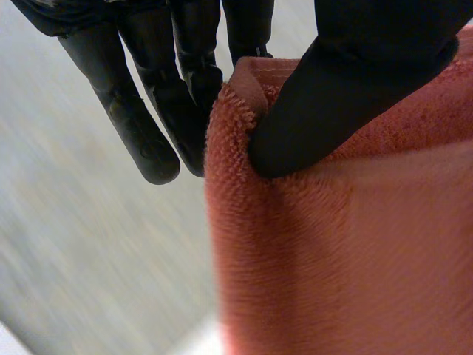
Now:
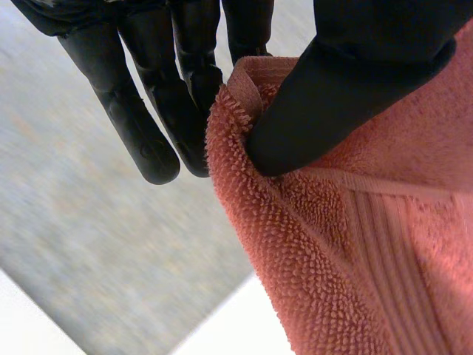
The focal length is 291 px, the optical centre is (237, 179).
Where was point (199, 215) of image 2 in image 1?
[190, 209]
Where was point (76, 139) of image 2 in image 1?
[46, 120]
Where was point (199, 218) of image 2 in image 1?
[190, 212]
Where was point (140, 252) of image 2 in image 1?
[120, 253]
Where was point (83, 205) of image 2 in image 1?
[53, 196]
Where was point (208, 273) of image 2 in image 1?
[202, 279]
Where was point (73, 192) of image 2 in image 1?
[42, 182]
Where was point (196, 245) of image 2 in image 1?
[186, 245]
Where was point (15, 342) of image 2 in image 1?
out of view
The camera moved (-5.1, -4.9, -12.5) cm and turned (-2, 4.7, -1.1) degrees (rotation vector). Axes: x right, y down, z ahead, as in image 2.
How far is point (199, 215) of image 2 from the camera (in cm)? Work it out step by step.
Same point in image 1: (190, 209)
Lens distortion: small
Corrected for the turn = (190, 209) rotated by (2, -4.7, 1.1) degrees = (165, 198)
Shift in x = 165 - 199 = -34 px
Pixels from centre = 165 - 237 = -72 px
Depth = (focal length * move right - pixels from centre * move ahead) / shift = (291 * (-5.1) - (-72) * (-12.5)) / (-34) = (-1484.1 - 900) / (-34) = -2384.1 / (-34) = 70.1 cm
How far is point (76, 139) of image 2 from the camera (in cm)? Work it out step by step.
Same point in image 1: (46, 120)
Lens distortion: small
Corrected for the turn = (46, 120) rotated by (2, -4.7, 1.1) degrees = (9, 101)
Shift in x = 9 - 76 = -67 px
Pixels from centre = 9 - 237 = -228 px
Depth = (focal length * move right - pixels from centre * move ahead) / shift = (291 * (-5.1) - (-228) * (-12.5)) / (-67) = (-1484.1 - 2850) / (-67) = -4334.1 / (-67) = 64.7 cm
